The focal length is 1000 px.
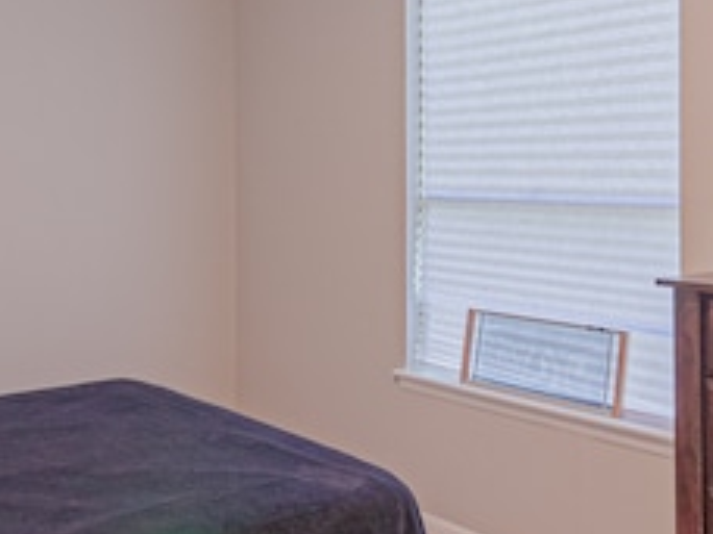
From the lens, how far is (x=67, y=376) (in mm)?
4105

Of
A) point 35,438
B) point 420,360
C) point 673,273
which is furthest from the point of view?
point 420,360

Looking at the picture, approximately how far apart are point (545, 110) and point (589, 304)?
657mm

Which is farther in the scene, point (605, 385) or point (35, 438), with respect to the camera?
point (605, 385)

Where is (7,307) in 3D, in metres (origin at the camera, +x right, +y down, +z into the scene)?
(-1.41, 0.17, 3.88)

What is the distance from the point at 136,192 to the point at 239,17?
962 mm

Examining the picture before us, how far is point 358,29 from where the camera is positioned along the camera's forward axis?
4003mm

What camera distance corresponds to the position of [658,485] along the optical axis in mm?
3237

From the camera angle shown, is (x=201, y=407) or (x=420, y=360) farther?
(x=420, y=360)

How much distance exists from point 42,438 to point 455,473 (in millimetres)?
1617

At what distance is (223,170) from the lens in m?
4.60

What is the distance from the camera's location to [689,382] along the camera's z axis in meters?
2.57

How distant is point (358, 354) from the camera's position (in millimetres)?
4123

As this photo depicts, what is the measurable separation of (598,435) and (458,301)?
738 mm

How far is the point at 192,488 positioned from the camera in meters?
2.41

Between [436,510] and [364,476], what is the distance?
4.40 ft

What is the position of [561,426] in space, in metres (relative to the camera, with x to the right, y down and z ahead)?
(0.62, 0.51, 3.47)

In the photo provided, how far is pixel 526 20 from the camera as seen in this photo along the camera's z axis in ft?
11.7

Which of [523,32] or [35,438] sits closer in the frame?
[35,438]

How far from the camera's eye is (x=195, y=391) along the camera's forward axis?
4575 mm

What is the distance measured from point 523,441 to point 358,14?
1715 mm

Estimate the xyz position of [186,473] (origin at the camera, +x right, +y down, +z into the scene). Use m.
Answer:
(-0.44, 0.52, 2.52)

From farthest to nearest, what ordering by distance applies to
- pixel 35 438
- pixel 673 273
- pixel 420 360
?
1. pixel 420 360
2. pixel 673 273
3. pixel 35 438
